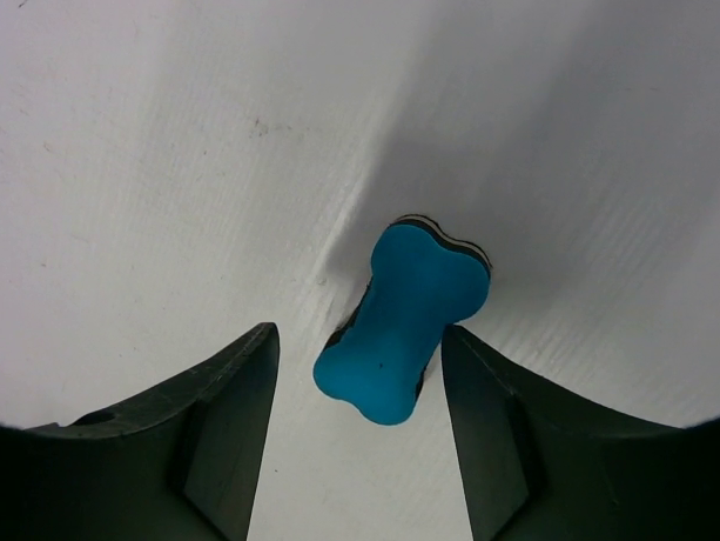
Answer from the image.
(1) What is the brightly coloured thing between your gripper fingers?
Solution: It is a small blue bone-shaped piece with dark layered edges, possibly an eraser.
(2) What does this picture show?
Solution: A blue bone-shaped object sits between two dark gripper fingers above a pale, slightly marked surface.
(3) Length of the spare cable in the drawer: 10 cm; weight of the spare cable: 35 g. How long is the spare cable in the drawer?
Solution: The spare cable is 10 cm long.
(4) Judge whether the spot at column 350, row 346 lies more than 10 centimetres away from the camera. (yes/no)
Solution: yes
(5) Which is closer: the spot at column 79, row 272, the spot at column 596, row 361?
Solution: spot at column 596, row 361
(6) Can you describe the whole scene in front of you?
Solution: Two black gripper fingers reach in from the bottom of the view, on either side of a blue bone-shaped object. The surface behind is plain and whitish with a few small dark specks, and soft grey shadows fall across its upper right part.
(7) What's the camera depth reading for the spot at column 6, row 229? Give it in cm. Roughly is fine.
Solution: 21
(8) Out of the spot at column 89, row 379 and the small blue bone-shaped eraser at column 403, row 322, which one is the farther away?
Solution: spot at column 89, row 379
